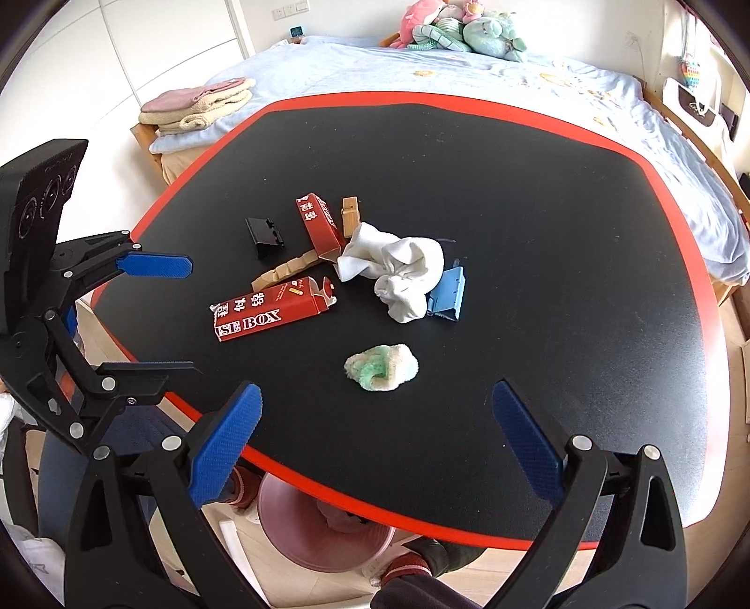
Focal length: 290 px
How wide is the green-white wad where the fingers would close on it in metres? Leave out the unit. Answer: 0.025
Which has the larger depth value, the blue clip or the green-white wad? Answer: blue clip
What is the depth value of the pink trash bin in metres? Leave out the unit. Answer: 0.426
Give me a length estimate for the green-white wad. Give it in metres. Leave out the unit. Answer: 0.035
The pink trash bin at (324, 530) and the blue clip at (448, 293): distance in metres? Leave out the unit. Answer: 0.533
